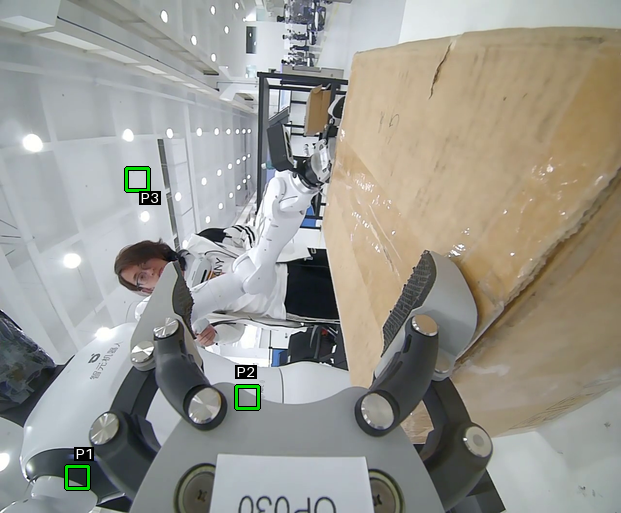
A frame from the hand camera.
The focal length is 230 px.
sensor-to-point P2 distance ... 66 mm
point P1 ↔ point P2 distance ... 478 mm
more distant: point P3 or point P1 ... point P3
